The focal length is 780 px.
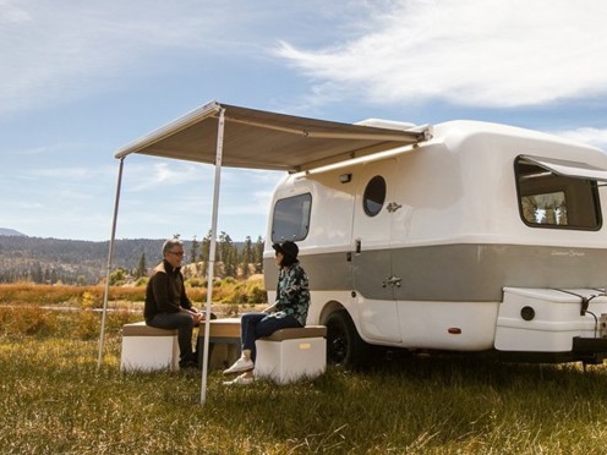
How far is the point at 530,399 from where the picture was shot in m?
6.21

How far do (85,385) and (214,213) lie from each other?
215 centimetres

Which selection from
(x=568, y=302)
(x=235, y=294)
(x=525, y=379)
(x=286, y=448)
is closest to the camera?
(x=286, y=448)

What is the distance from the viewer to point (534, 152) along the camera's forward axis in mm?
7113

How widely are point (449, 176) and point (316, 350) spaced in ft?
6.81

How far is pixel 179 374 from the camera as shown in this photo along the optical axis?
8.10 meters

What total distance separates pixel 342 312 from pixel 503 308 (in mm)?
2106

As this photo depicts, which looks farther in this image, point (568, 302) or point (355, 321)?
point (355, 321)

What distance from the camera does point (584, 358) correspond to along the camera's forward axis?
654cm

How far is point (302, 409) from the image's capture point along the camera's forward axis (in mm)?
5801

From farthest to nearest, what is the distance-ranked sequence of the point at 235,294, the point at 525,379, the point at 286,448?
the point at 235,294, the point at 525,379, the point at 286,448

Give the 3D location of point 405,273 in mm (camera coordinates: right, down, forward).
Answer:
(957, 430, 7223)

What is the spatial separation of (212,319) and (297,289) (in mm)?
1854

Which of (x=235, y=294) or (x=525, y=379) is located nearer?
(x=525, y=379)

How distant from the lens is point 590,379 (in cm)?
742

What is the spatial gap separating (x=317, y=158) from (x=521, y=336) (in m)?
3.32

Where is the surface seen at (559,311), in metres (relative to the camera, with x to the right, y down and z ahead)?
(2.14, 0.70, 6.31)

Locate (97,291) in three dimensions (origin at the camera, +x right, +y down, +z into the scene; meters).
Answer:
(-11.43, 3.60, 45.17)

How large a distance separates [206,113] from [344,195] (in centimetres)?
239

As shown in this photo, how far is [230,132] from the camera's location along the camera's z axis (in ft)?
24.8

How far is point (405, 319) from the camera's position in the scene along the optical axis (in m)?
7.24

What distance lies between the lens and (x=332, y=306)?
841 cm

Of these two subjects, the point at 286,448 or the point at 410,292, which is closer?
the point at 286,448
